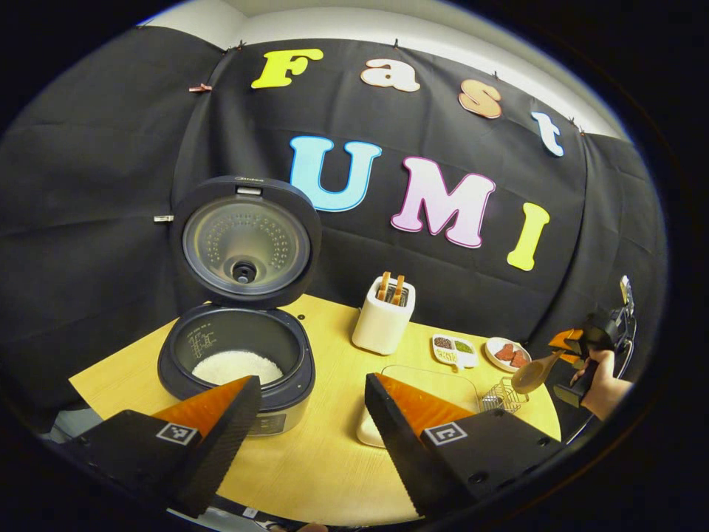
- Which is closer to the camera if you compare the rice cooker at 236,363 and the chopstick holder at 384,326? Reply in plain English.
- Between the rice cooker at 236,363 and the chopstick holder at 384,326, the one more in the foreground is the rice cooker.
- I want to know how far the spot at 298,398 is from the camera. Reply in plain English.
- Along the camera's viewing axis, the spot at 298,398 is 24.6 cm out.
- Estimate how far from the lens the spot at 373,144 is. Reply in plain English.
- The distance from the camera to the spot at 373,144 is 74.0 cm.
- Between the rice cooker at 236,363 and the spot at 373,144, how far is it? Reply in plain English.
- Taking depth into account, the spot at 373,144 and the rice cooker at 236,363 are 84.8 cm apart.
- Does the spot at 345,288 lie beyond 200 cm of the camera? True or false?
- false
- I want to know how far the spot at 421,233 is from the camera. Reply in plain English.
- From the lens, the spot at 421,233 is about 79.1 cm away.
